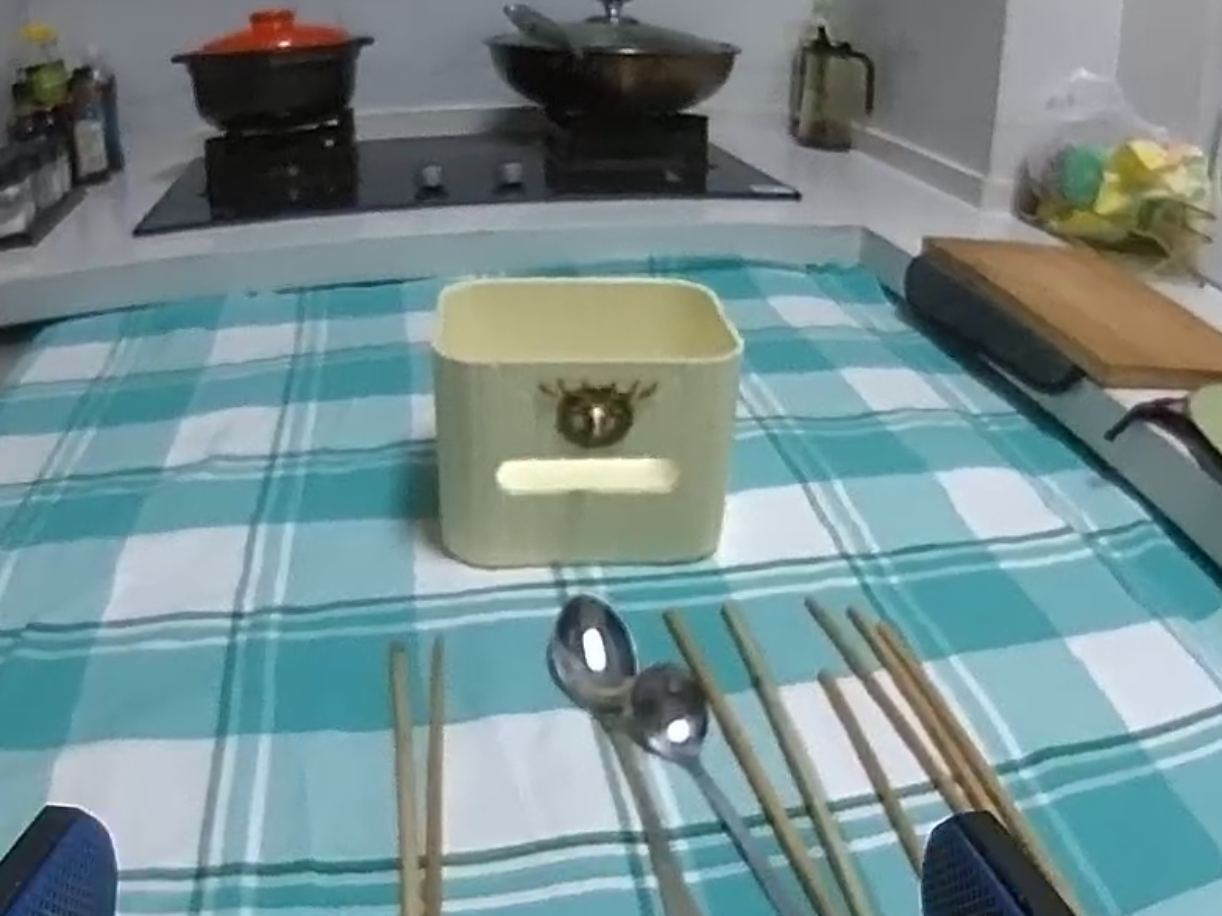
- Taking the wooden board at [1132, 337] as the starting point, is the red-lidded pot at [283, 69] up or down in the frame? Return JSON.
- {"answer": "up"}
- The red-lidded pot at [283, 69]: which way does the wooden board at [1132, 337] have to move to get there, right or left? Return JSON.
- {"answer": "left"}
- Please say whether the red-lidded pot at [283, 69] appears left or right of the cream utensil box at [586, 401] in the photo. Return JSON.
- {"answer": "left"}
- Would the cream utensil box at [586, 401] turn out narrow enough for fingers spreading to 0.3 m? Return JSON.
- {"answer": true}
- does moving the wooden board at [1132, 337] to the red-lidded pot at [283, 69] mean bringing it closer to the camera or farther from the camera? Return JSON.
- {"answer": "farther"}
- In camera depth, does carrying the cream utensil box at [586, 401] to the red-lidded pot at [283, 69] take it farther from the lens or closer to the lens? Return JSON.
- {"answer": "farther"}
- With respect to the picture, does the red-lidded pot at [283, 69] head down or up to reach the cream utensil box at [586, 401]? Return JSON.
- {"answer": "down"}
